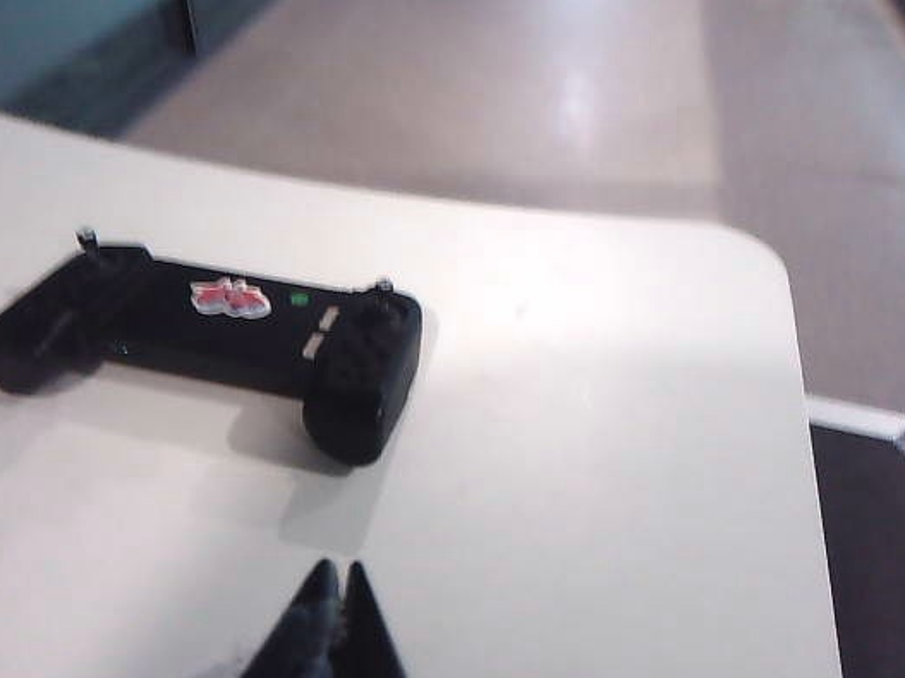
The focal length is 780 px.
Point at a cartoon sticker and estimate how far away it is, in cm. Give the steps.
Position in the image: (232, 297)
Edges: (190, 293), (269, 300)
Size in pixels = √((269 - 190)² + (300 - 293)²) = 79 px
Real size ≈ 4.5 cm
Distance = focal length · real size / size in pixels = 780 · 4.5 / 79 = 44.4 cm
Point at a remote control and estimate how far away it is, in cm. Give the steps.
Position in the image: (330, 349)
Edges: (19, 298), (410, 381)
Size in pixels = √((410 - 19)² + (381 - 298)²) = 400 px
Real size ≈ 21.2 cm
Distance = focal length · real size / size in pixels = 780 · 21.2 / 400 = 41.3 cm
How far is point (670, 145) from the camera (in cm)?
208.6
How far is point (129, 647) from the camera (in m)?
0.314
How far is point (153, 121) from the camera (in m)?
2.187
